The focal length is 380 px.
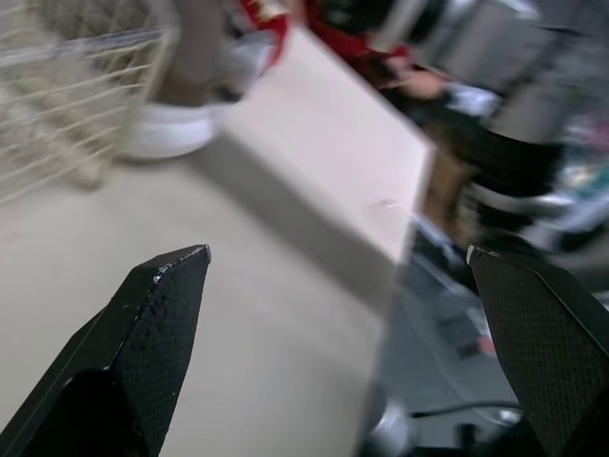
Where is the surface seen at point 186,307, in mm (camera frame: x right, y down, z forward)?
(-27, 18, 84)

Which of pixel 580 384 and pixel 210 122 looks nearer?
pixel 580 384

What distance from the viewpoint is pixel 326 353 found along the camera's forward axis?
230 mm

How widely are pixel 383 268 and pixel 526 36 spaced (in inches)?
7.52

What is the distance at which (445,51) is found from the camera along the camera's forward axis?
8.83 inches

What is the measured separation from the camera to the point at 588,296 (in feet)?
0.221

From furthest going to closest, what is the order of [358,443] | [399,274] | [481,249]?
[399,274], [358,443], [481,249]

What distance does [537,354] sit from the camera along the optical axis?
7.1 centimetres

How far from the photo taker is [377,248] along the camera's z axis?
33.2cm

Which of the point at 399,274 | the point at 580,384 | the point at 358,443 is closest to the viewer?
the point at 580,384

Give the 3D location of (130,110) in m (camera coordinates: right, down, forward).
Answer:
(-0.084, -0.057, 0.177)

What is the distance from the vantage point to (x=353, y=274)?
0.292 meters

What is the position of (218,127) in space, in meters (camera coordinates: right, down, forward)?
(-0.071, -0.083, 0.298)

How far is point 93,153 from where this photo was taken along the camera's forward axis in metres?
0.199

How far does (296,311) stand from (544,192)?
18.7 centimetres

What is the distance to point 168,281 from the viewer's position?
2.94 inches

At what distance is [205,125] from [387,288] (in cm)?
19.0

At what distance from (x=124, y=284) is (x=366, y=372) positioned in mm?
202

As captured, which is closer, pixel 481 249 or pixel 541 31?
pixel 481 249

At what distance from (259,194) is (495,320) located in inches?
8.49

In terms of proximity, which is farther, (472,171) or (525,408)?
(472,171)

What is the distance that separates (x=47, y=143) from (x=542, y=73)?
0.283 meters

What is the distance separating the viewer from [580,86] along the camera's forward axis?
8.45 inches
